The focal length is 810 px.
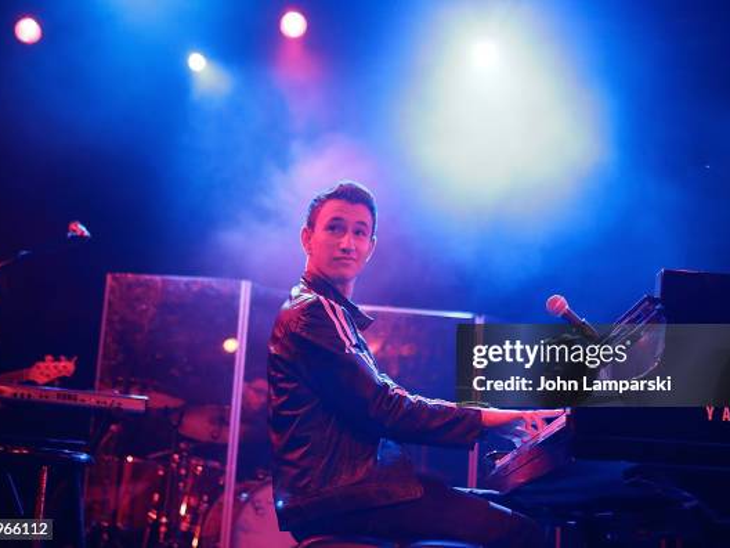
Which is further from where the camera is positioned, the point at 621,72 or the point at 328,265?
the point at 621,72

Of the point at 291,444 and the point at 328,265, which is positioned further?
the point at 328,265

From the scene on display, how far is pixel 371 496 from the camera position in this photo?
2.77 metres

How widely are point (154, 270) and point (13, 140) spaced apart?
5.56 ft

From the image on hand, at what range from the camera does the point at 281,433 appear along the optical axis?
3.02m

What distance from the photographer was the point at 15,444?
13.9ft

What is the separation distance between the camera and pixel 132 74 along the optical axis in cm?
704

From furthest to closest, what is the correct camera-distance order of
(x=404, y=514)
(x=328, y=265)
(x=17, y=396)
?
(x=17, y=396)
(x=328, y=265)
(x=404, y=514)

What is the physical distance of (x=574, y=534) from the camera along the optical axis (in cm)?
417

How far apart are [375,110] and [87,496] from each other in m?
4.10

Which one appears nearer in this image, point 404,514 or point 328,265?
point 404,514

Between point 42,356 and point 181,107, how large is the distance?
8.39ft

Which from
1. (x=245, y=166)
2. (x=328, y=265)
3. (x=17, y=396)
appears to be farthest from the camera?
(x=245, y=166)

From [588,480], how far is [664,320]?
66 cm

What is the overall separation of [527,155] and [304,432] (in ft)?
14.8

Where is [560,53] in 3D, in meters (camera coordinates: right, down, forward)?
(1.58, -1.78, 6.51)

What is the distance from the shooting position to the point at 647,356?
245cm

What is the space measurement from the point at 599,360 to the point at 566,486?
0.64 m

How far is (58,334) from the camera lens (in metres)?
7.41

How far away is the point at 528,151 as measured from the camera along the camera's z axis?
6.87m

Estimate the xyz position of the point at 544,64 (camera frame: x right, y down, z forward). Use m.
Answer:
(1.48, -1.73, 6.64)

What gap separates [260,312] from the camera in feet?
25.1

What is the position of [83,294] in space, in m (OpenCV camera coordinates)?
(-2.59, 0.18, 7.49)
